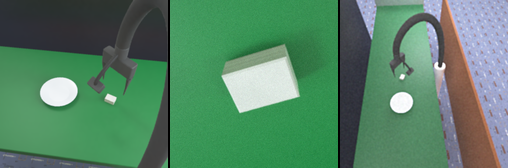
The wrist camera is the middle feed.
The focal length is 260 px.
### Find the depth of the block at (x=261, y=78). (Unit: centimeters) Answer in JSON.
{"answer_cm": 16.2}

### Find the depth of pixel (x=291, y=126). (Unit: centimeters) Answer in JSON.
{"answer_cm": 20.8}

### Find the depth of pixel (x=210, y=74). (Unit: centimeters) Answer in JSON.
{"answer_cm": 18.6}

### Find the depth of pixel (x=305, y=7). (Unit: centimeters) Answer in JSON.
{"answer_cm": 15.8}

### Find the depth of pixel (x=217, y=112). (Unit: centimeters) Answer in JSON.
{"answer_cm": 20.4}

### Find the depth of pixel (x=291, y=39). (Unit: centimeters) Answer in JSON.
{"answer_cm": 16.9}

